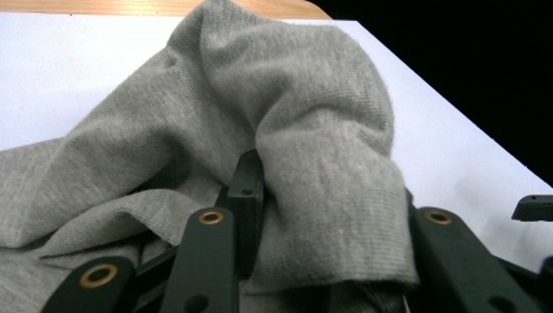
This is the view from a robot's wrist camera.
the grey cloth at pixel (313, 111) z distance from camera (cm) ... 8.4
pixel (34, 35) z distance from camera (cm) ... 19.9
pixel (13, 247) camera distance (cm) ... 10.5
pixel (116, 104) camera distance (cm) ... 11.7
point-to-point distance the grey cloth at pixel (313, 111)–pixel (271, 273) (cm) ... 4.7
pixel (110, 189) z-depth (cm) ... 12.0
